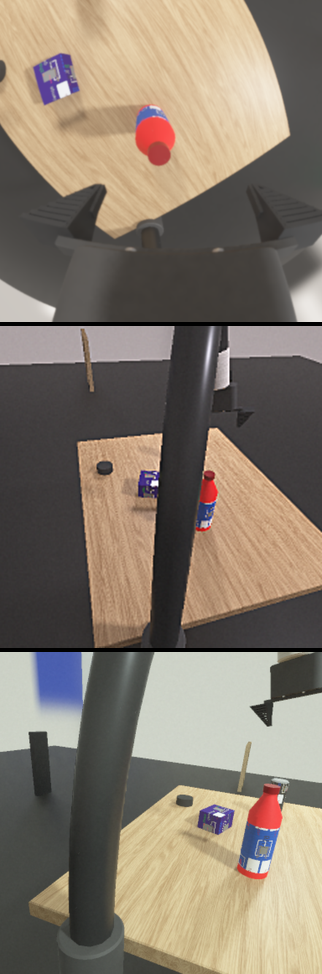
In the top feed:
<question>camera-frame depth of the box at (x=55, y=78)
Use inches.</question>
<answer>10.8 in</answer>
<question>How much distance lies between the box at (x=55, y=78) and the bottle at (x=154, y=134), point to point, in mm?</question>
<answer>233 mm</answer>
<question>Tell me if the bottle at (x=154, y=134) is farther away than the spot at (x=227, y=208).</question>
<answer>no</answer>
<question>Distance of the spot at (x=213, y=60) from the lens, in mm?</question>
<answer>340 mm</answer>
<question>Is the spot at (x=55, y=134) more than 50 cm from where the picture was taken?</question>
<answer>no</answer>
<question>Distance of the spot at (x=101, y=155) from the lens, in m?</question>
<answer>0.420 m</answer>
